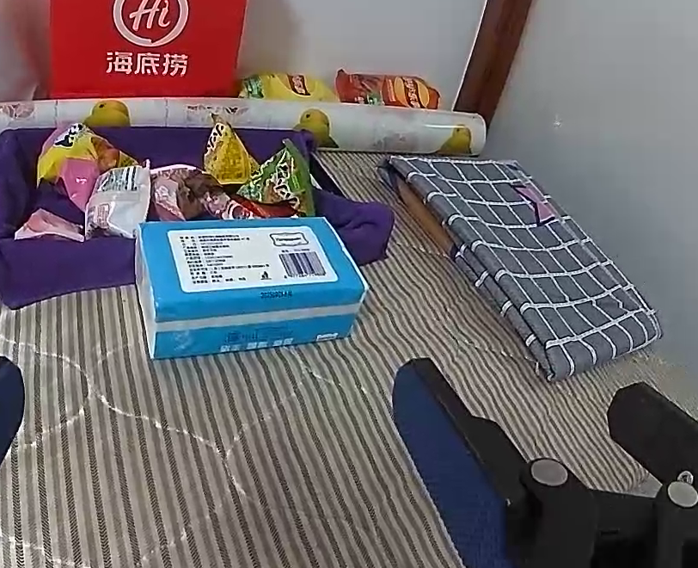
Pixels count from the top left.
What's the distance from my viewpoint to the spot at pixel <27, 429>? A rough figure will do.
About 11 inches from the camera.
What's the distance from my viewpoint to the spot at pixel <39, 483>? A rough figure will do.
About 10 inches from the camera.
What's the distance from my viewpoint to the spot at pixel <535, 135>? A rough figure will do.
About 33 inches from the camera.
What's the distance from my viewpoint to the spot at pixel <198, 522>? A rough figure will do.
About 11 inches from the camera.
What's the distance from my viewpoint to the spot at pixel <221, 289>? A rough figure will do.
About 13 inches from the camera.
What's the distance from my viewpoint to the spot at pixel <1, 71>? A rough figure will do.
About 18 inches from the camera.
